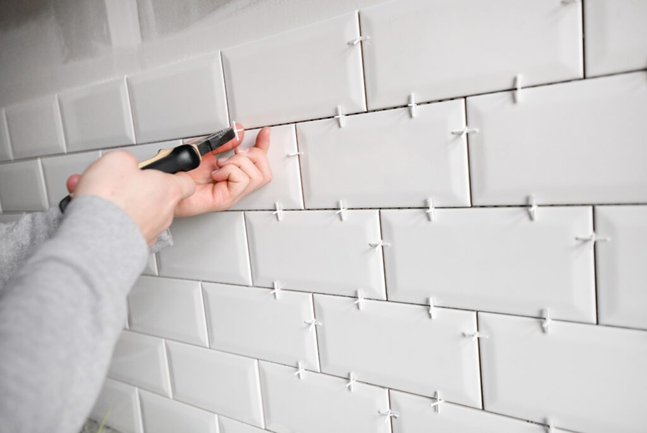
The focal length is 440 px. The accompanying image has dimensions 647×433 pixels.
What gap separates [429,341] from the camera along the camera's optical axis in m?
0.61

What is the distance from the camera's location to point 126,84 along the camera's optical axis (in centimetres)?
84

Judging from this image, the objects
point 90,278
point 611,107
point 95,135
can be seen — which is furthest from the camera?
point 95,135

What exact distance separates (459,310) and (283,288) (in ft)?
0.95

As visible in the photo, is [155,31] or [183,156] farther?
[155,31]

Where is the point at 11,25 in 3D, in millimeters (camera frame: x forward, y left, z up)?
(1010, 722, 440)

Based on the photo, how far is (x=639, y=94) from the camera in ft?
1.47

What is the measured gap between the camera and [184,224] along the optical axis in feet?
2.67

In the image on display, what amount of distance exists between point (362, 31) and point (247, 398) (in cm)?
65

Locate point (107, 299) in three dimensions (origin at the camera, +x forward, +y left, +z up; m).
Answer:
(0.39, 0.19, -0.07)

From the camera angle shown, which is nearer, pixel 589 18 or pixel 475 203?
pixel 589 18

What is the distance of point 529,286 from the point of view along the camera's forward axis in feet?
1.74

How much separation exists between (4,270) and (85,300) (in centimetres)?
41

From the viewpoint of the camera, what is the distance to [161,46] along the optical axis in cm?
79

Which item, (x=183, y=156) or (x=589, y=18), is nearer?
(x=589, y=18)

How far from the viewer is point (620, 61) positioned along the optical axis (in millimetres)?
451

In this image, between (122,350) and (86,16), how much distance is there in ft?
2.34

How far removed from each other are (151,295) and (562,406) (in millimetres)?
753

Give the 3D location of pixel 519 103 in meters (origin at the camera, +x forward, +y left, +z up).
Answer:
(0.51, -0.23, 0.13)

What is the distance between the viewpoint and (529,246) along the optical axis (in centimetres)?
52

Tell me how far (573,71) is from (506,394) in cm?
40

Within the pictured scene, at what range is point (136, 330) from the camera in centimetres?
95

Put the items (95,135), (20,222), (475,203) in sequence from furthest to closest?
(95,135) > (20,222) > (475,203)
